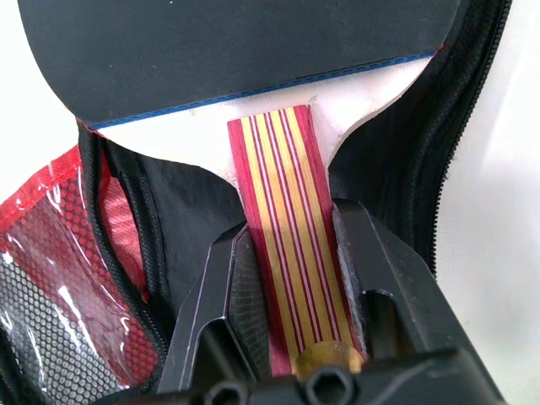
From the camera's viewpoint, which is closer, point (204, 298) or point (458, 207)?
point (204, 298)

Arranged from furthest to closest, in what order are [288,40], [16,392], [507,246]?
[16,392], [507,246], [288,40]

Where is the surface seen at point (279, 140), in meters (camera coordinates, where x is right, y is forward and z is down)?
(0.004, 0.091, -0.017)

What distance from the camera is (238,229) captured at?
0.296 ft

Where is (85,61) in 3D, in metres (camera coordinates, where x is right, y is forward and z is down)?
(-0.052, 0.095, -0.041)

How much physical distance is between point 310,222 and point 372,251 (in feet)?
0.074

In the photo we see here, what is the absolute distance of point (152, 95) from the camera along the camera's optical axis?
0.314ft

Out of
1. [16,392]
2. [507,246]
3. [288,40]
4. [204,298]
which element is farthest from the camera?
[16,392]

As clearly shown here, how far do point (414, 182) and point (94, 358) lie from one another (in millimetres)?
167

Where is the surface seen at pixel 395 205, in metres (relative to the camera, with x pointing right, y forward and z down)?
(0.048, 0.122, 0.001)

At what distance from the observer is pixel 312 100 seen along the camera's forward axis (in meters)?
0.094

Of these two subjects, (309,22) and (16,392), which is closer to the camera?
(309,22)

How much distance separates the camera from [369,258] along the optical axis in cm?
6.5

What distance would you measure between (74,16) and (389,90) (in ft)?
0.298

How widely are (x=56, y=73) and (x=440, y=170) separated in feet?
0.426

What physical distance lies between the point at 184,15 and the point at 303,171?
0.178ft

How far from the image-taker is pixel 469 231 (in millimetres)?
126

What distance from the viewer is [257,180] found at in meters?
0.090

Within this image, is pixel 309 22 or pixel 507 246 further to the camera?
pixel 507 246

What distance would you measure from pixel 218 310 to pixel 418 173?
9.1 cm

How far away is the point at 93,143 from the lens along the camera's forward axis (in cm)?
13.7

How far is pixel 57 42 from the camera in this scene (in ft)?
0.307

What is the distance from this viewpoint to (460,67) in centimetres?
11.4
